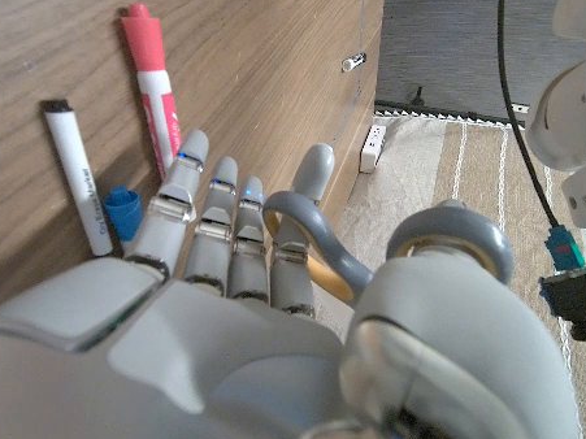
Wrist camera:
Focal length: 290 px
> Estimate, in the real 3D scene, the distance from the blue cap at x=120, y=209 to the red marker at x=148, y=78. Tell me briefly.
Somewhere around 2.8in.
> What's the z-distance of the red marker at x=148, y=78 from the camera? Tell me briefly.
The camera is 6.6in from the red marker at x=148, y=78.
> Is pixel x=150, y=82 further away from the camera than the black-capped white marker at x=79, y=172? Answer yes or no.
Yes.
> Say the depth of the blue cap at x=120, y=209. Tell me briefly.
Roughly 6.4in from the viewpoint.
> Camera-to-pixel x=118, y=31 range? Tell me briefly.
Roughly 6.3in from the viewpoint.
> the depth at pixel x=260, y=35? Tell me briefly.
Looks like 11.0in.
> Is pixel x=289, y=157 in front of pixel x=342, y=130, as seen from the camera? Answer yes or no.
Yes.
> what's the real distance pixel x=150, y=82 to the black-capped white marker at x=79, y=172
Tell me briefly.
~2.4in
